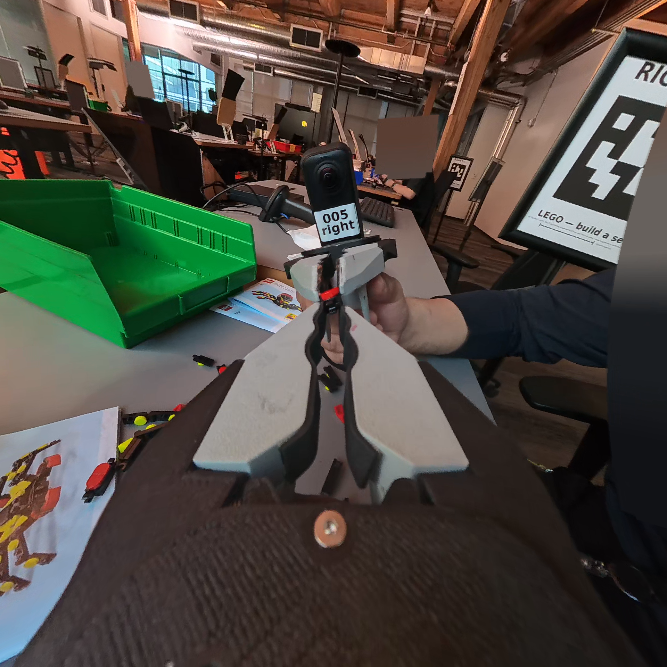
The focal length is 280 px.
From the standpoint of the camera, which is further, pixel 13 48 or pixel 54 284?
pixel 13 48

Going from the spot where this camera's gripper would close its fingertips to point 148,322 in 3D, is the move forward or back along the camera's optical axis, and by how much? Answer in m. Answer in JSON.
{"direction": "forward", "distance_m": 0.126}

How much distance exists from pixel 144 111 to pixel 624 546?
4.245 metres

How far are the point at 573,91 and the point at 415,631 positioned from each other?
614.2 centimetres

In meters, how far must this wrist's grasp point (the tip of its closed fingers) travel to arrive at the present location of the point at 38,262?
0.298

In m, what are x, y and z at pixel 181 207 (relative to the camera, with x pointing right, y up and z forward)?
(-0.228, 0.188, 0.420)

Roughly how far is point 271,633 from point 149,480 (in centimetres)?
3.9

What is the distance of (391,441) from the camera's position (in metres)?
0.069

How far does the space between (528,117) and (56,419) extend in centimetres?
713.2

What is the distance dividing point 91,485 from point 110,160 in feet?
19.476

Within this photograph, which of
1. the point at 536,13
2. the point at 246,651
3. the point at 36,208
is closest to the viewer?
the point at 246,651

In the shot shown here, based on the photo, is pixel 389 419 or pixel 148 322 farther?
pixel 148 322

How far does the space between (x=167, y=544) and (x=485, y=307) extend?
1.287 feet

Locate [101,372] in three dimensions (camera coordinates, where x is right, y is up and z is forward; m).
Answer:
(-0.213, -0.036, 0.257)

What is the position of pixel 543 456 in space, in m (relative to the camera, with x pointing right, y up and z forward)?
(0.934, -0.548, 1.242)

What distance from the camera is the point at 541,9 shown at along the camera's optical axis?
12.725 feet

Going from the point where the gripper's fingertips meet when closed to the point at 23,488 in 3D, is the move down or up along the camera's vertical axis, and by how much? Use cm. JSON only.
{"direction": "down", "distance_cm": 10.9}

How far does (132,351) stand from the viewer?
28.8 centimetres

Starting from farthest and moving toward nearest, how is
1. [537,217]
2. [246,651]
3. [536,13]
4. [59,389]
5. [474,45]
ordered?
1. [536,13]
2. [474,45]
3. [537,217]
4. [59,389]
5. [246,651]

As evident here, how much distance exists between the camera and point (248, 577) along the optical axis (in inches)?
1.74

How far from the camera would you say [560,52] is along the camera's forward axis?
4114 mm

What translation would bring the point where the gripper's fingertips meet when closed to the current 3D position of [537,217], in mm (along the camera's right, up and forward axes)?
(395, 208, 389)

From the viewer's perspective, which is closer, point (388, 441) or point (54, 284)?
point (388, 441)

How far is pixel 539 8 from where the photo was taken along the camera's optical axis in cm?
388.7

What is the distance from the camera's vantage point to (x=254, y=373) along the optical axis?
0.089 meters

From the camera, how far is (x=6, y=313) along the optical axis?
0.298m

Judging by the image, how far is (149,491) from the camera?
2.32 inches
